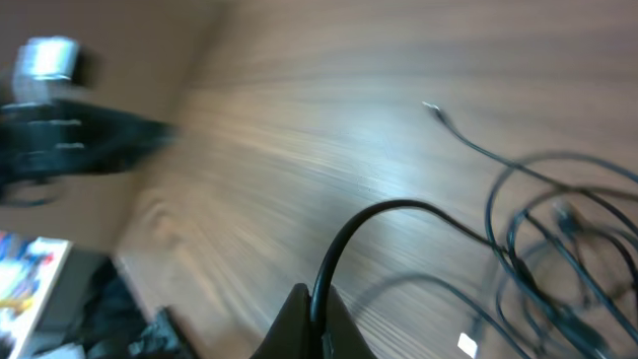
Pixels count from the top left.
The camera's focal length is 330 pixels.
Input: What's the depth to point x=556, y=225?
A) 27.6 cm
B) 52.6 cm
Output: A
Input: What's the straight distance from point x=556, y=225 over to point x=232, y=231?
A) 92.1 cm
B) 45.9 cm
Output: B
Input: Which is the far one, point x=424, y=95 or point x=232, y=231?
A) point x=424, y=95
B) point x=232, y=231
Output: B
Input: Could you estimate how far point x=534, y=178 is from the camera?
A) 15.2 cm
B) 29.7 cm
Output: B
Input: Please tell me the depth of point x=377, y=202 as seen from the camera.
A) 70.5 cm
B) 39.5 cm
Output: B
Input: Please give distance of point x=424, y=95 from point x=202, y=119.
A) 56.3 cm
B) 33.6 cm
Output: A
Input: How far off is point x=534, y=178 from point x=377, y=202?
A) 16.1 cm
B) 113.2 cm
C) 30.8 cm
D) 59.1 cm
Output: A
